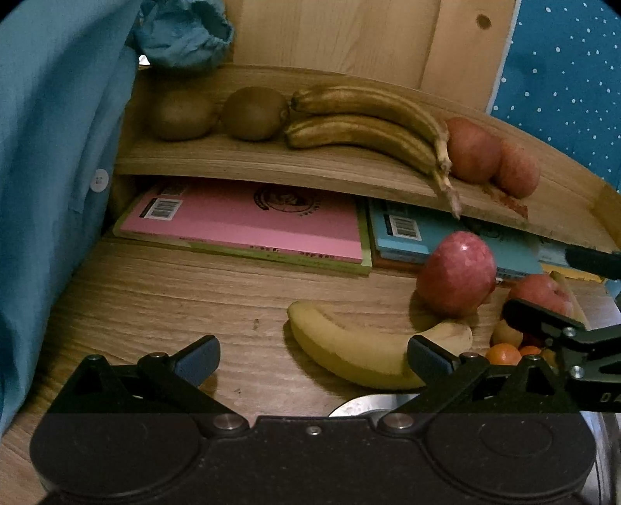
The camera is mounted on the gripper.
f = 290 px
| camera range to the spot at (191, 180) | 266 mm |
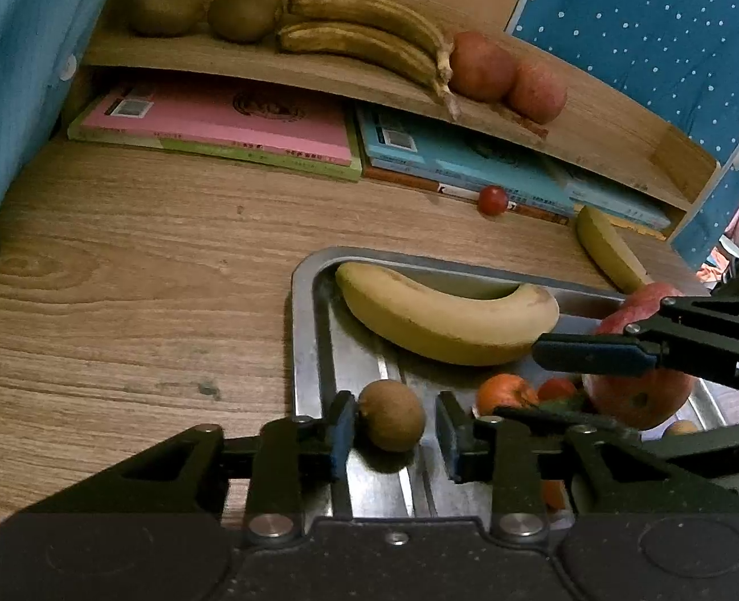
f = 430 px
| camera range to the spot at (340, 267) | 210 mm |
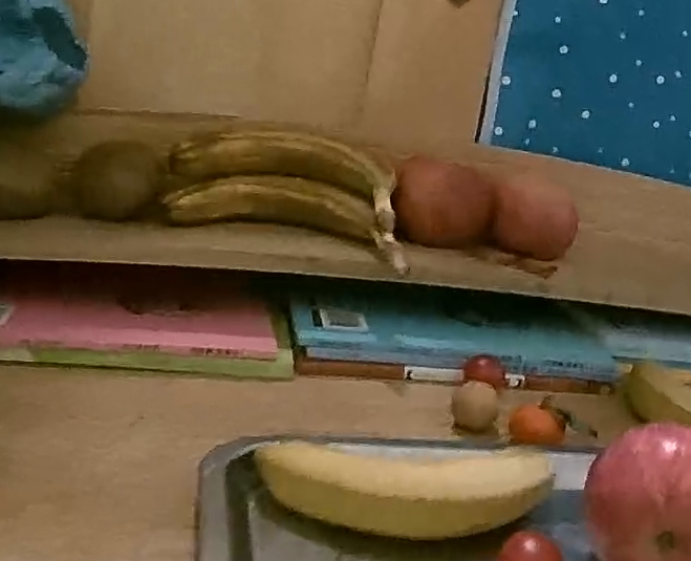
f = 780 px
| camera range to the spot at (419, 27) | 558 mm |
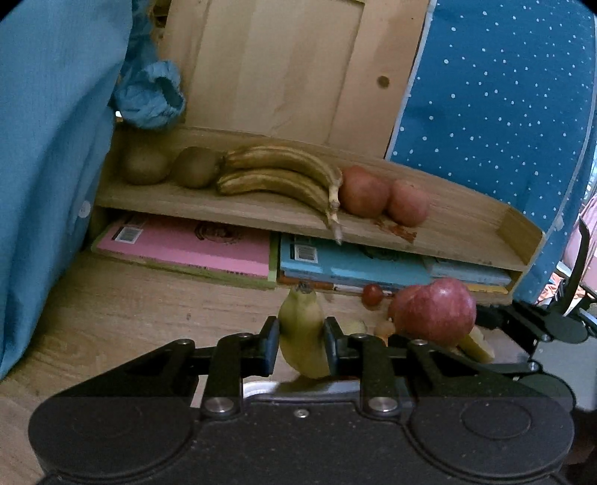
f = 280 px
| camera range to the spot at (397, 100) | 332 mm |
